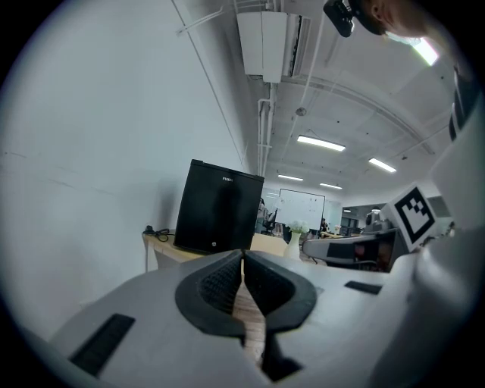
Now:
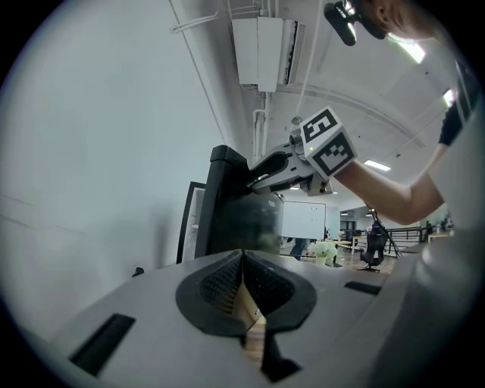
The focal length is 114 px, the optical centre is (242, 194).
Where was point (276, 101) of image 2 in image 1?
[282, 91]
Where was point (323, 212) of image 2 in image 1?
[322, 204]
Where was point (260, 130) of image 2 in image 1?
[265, 119]
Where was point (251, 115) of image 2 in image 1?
[256, 104]
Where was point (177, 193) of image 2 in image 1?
[183, 172]
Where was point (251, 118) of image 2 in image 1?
[256, 107]
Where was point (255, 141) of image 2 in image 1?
[259, 129]
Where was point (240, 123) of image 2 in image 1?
[247, 111]
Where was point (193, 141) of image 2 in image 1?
[198, 128]
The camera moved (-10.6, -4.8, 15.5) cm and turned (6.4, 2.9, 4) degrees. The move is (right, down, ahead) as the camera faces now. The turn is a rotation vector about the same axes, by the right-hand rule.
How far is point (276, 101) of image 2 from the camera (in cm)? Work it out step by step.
Match in image 1: (282, 91)
Lens distortion: too large to triangulate
Depth by eye ~ 217.3 cm
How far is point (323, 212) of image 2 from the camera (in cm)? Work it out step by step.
Match in image 1: (322, 204)
Lens distortion: too large to triangulate
Depth by eye ~ 259.4 cm
